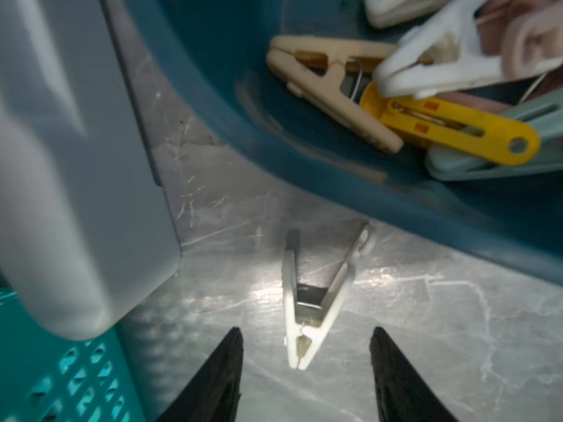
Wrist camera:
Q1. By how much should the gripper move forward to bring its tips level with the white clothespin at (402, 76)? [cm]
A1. Projected onto the approach axis, the distance from the fingertips to the white clothespin at (402, 76) comes to 1.7 cm.

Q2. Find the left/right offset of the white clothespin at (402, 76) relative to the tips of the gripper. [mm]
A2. The left/right displacement of the white clothespin at (402, 76) relative to the tool tip is 28 mm to the right.

